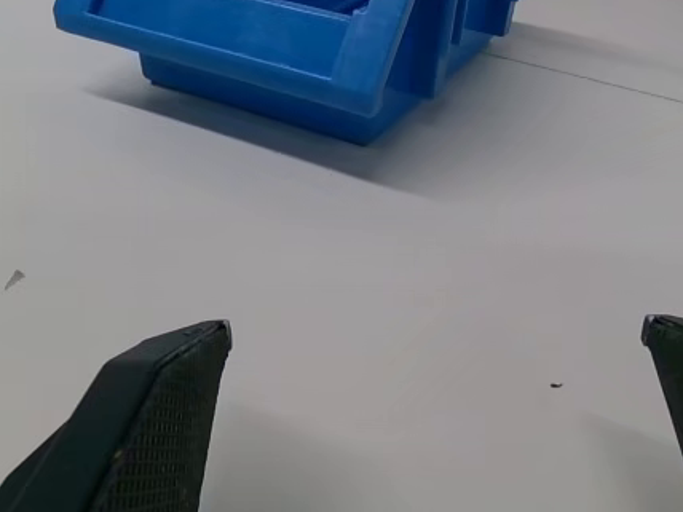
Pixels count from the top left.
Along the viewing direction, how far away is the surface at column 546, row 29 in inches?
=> Approx. 13.0in.
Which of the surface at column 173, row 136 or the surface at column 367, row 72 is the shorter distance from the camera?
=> The surface at column 367, row 72.
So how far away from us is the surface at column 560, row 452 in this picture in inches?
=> Approx. 4.7in.
